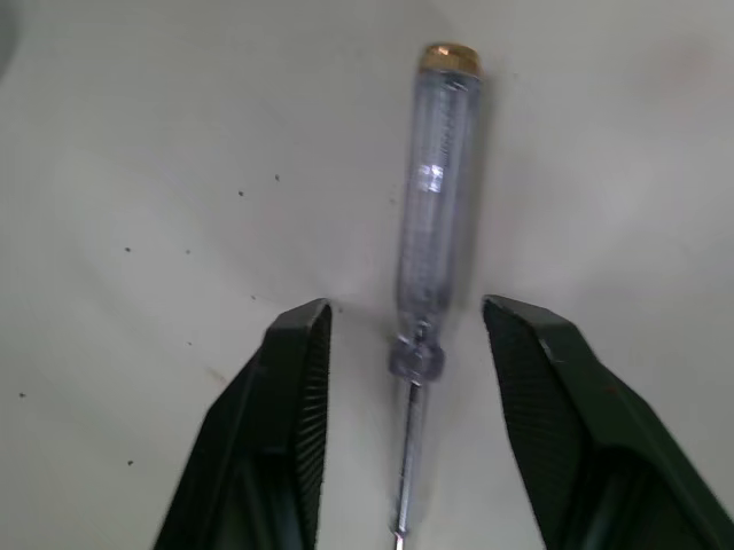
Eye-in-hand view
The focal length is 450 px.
Say the depth of the spot at pixel [208, 197]. No need to be exact. Reply in plain English.
Answer: I'd say 10 cm.
Depth to the spot at pixel [570, 232], please. No need to be exact. Reply in plain English.
Answer: It's about 10 cm away.
In this picture, how far from the camera is the spot at pixel [208, 101]? No need to be exact. Reply in plain English.
Answer: About 10 cm.
What is the distance between the camera and the spot at pixel [161, 323]? No need to be exact. Reply in plain English.
Answer: 11 cm.
